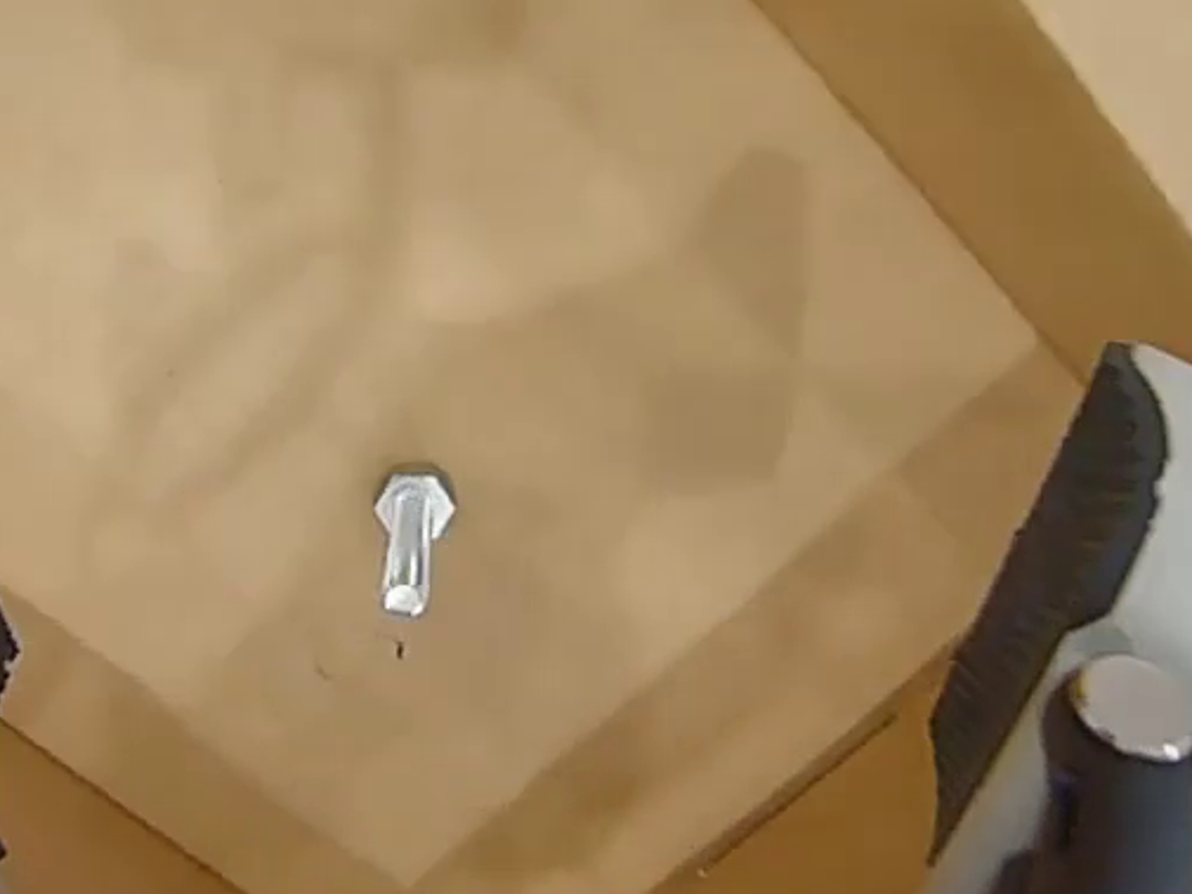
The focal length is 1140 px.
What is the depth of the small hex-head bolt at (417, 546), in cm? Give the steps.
True span ≈ 2.8 cm
Edges: (412, 471), (423, 615)
Apparent span = √((423 − 412)² + (615 − 471)²) = 144 px
Distance from the camera = focal length × true span ÷ apparent span = 1140 × 2.8 ÷ 144 = 22.2 cm
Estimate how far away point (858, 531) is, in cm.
22.5
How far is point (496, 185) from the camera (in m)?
0.201
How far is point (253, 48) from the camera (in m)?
0.192
